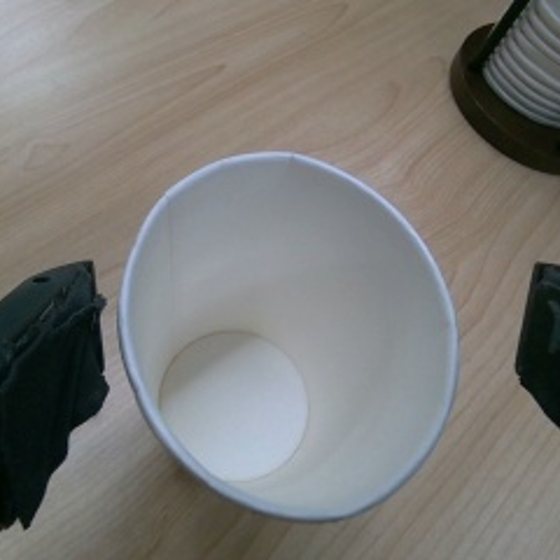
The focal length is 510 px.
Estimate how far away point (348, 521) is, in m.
0.17
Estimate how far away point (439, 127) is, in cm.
26.7
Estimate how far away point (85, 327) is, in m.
0.09
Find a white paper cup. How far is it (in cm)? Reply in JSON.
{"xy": [288, 337], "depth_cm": 18.1}
